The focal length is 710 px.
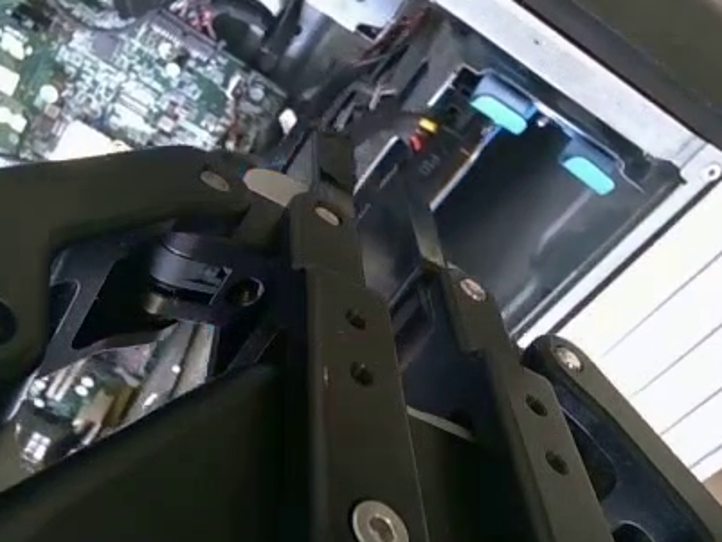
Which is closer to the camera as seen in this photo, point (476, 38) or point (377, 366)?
point (377, 366)

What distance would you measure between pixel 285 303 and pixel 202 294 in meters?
0.02

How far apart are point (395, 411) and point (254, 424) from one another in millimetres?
16

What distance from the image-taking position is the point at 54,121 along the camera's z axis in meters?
0.35

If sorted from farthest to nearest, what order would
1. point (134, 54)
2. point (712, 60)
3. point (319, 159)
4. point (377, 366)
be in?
point (134, 54) > point (712, 60) > point (319, 159) > point (377, 366)

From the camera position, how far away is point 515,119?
19.3 centimetres

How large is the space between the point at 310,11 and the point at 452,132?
0.16m

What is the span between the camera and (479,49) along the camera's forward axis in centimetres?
19.4

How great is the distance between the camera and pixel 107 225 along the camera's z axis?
90mm

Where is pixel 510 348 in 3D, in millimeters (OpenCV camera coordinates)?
(23, 12, 111)

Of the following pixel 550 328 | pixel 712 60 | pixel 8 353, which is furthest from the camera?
pixel 550 328

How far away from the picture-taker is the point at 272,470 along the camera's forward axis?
75 millimetres

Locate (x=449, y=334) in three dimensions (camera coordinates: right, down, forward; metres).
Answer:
(0.014, 0.010, 0.113)

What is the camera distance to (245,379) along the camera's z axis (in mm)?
84

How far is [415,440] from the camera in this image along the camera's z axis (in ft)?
0.29

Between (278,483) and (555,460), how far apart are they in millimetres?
33

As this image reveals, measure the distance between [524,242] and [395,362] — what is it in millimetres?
184

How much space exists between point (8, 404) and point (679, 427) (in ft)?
1.61

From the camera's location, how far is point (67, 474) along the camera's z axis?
64 mm

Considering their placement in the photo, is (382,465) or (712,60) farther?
(712,60)

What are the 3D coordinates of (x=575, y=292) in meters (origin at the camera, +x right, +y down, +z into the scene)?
(0.064, 0.006, 0.218)

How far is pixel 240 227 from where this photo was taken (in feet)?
0.37

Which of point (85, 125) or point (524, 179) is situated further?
point (85, 125)
